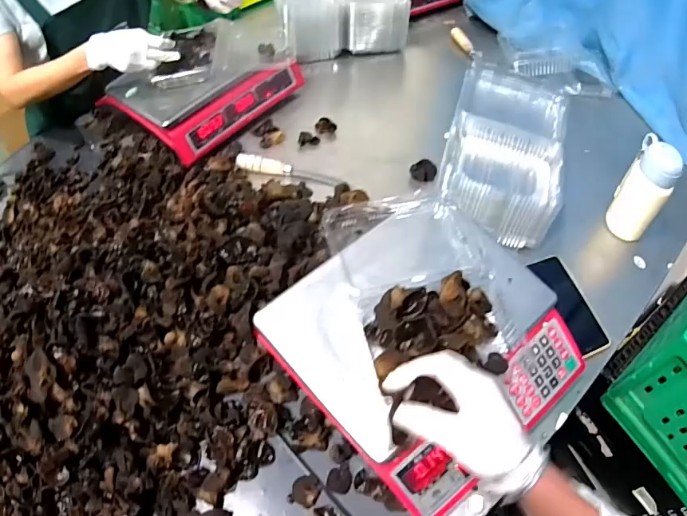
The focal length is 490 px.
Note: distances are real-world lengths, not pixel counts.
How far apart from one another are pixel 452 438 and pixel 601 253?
544 millimetres

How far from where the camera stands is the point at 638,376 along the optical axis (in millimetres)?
510

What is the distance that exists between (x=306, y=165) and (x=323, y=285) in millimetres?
326

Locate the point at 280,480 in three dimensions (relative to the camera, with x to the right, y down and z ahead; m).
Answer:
(-0.078, 0.263, 0.542)

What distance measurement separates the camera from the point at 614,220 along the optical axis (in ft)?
2.430

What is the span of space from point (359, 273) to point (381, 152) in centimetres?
37.2

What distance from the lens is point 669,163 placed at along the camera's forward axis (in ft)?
2.044

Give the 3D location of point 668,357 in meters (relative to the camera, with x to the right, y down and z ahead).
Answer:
(0.364, 0.098, 0.456)

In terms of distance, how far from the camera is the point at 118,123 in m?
0.907

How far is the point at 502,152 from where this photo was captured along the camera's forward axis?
713mm

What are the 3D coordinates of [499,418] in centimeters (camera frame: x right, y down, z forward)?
(11.9, 12.0, 34.6)

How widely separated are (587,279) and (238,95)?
67.1 cm

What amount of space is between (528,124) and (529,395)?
448 mm

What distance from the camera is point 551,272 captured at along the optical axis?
0.722m

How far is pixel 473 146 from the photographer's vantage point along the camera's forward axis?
0.717m

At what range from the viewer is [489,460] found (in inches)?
13.35

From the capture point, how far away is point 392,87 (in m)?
1.033
